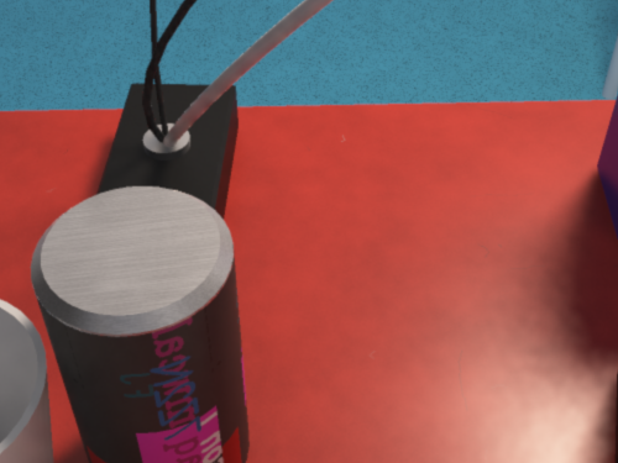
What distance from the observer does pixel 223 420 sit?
0.324 m

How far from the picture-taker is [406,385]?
0.399m

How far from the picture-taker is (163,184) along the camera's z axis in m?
0.444

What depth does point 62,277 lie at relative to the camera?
27.9cm

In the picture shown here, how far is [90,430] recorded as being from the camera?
1.040 ft

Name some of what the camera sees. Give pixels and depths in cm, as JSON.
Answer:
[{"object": "can", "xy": [148, 345], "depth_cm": 27.4}]

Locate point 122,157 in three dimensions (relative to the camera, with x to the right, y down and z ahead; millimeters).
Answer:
(-95, -38, 458)

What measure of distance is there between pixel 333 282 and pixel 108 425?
0.163 m

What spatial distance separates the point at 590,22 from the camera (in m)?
2.059

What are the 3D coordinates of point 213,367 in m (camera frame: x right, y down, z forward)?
(-0.032, 0.045, 0.300)

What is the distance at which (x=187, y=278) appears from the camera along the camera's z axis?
0.916 feet

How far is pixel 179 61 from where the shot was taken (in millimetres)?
1964
